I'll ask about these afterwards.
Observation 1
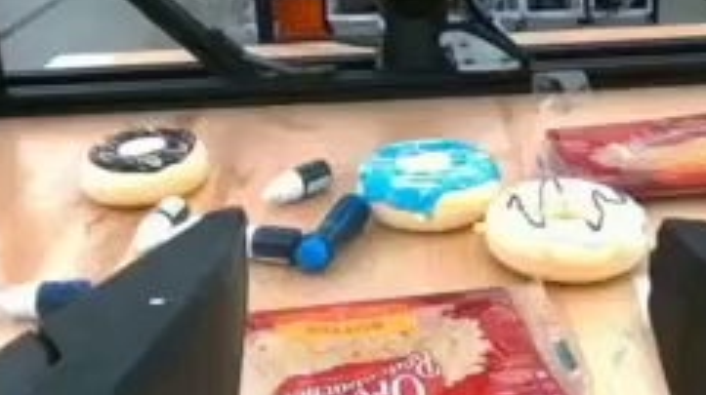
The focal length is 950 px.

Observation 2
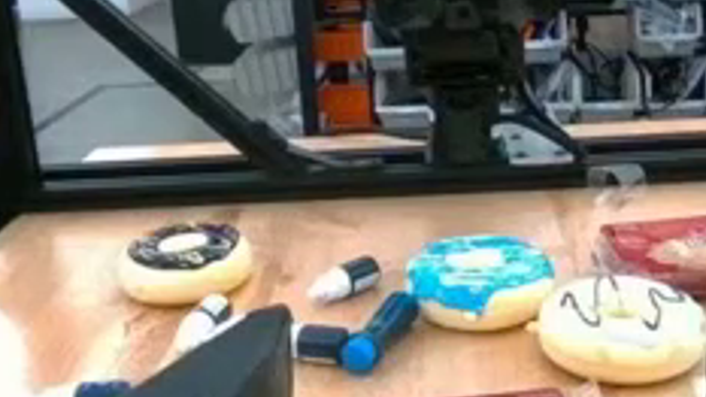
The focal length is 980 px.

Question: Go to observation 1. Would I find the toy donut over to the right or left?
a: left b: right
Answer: a

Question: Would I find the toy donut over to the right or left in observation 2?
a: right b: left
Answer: a

